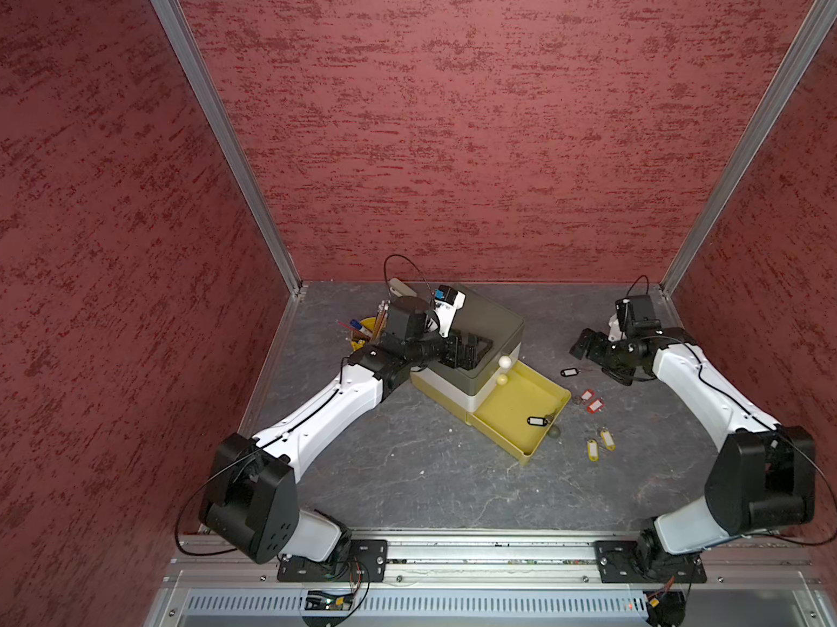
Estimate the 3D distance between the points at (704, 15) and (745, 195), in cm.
40.9
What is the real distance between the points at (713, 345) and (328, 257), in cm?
113.1
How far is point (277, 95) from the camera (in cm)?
84.0
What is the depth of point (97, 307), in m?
0.60
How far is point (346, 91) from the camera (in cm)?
82.7
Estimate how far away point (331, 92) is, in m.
0.83
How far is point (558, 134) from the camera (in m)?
0.90
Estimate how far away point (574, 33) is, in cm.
74.4
